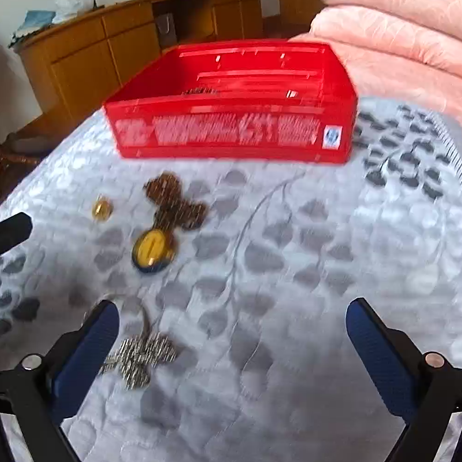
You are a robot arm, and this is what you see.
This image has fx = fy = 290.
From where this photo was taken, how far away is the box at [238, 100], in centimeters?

approx. 22.1 centimeters

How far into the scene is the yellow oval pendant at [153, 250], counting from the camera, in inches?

approx. 7.8 inches

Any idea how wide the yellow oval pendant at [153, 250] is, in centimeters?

approx. 3.5 centimeters

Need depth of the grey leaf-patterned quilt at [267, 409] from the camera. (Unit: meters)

approx. 0.126 meters

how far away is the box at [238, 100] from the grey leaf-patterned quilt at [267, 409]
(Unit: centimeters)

approx. 22.2 centimeters

